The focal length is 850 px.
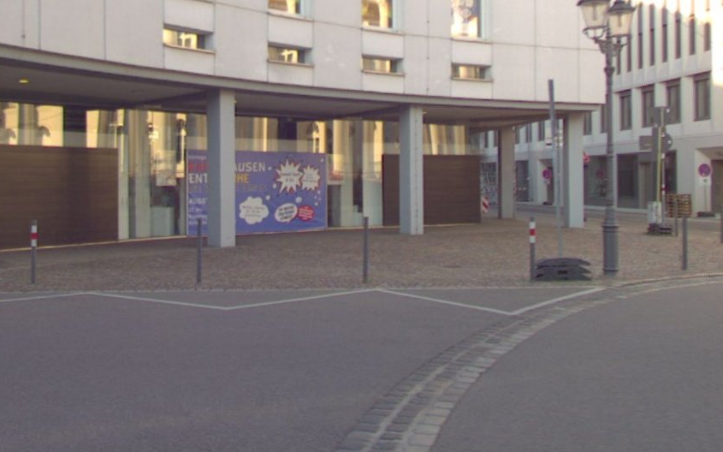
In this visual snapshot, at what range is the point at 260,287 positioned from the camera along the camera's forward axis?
1259 cm

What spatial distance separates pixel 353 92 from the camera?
843 inches

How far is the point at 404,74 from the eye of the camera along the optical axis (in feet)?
74.1

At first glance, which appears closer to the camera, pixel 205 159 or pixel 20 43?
pixel 20 43

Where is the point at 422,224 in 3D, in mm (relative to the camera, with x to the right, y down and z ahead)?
(1620, -54, 23824)

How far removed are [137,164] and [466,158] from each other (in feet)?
38.7

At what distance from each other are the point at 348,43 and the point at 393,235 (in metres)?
6.36

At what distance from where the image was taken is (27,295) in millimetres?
11641

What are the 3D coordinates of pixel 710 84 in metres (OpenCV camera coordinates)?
(16.20, -6.51, 42.13)

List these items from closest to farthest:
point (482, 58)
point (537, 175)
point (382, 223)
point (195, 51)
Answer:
point (195, 51), point (482, 58), point (382, 223), point (537, 175)

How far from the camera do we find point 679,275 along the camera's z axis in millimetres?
15108

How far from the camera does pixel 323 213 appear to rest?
82.1ft

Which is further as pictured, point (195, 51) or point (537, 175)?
point (537, 175)

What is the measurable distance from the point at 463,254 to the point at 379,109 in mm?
5747

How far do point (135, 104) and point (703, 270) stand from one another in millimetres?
12621

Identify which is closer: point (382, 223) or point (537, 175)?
point (382, 223)

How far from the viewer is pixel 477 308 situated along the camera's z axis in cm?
1061

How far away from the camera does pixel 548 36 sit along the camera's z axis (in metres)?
25.5

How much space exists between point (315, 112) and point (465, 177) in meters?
6.56

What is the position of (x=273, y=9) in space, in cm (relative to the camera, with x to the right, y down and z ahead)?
(-208, -497, 1986)

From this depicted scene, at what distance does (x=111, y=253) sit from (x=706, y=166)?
110ft

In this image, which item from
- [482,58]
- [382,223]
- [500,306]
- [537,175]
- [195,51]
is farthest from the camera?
[537,175]

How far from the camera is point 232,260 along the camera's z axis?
1728 cm
